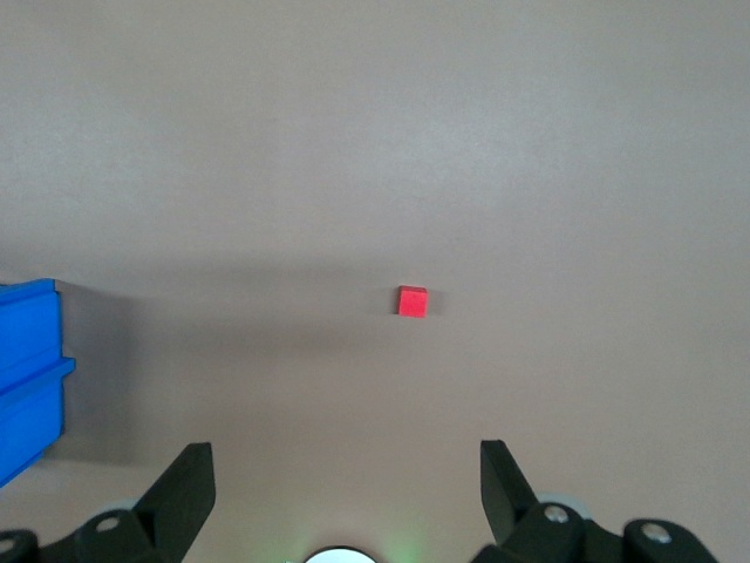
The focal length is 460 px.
If the hand keeps moving straight where it points, how far until the fingertips are level with the red cube?
=> 0.440 meters
which way to nudge the arm for the red cube, left or right
=> right
